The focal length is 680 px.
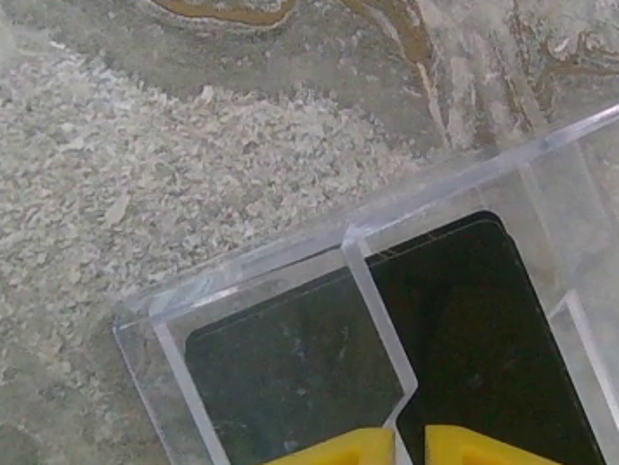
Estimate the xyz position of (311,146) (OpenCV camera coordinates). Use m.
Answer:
(0.001, -0.018, 0.147)

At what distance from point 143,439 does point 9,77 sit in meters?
0.064

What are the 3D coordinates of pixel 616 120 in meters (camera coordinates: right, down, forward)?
(0.100, -0.037, 0.211)

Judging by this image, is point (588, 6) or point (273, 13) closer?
point (273, 13)

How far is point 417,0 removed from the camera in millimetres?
173

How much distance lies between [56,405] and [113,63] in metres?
0.060

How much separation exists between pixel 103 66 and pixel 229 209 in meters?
0.034

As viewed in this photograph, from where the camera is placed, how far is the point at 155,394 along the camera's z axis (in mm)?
120

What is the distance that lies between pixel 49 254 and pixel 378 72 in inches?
3.32

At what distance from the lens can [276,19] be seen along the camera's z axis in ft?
0.487

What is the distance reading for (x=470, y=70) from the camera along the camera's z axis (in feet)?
0.584

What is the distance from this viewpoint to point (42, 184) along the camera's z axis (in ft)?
0.385

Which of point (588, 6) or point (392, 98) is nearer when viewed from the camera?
point (392, 98)

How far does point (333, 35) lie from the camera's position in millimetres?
156

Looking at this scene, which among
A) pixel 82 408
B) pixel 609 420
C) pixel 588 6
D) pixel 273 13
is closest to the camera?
pixel 82 408

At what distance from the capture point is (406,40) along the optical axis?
0.551ft

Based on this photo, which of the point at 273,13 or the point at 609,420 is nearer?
the point at 273,13

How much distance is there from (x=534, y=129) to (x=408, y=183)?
2.11 inches

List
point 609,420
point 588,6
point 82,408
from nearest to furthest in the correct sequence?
point 82,408 < point 609,420 < point 588,6

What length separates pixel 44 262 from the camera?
0.115 metres

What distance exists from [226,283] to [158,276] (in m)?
0.013

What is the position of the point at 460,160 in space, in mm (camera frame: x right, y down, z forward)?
(38, -18, 169)

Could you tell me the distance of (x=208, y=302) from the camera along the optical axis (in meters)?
0.128
